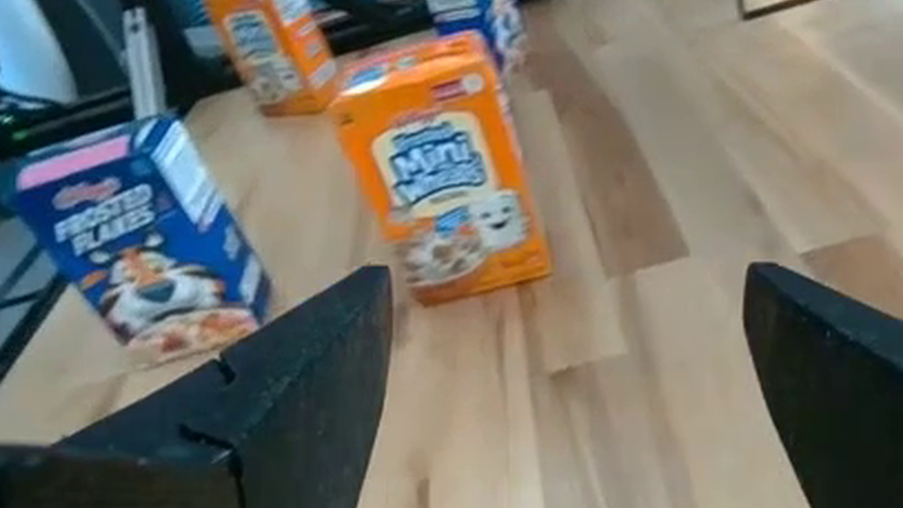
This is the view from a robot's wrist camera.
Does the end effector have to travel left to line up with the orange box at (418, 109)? Yes.
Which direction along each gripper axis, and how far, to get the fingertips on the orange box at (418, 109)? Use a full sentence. In the gripper frame, the offset from the fingertips to the orange box at (418, 109) is 2.0 in to the left, 1.2 in down and 8.2 in forward.
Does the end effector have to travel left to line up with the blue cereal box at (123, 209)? Yes.
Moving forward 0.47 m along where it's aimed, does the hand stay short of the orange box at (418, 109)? No.
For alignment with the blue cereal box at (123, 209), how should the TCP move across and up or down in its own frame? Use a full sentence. The sideways and vertical offset from the gripper's axis to the blue cereal box at (123, 209) is 7.8 in to the left and 3.3 in down.
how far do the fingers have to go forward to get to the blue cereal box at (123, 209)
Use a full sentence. The axial distance from the jaws to the blue cereal box at (123, 209) is 8.7 in.
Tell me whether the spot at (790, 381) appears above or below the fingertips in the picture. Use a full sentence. In the picture, the spot at (790, 381) is below the fingertips.
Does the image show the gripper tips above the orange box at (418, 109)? No.
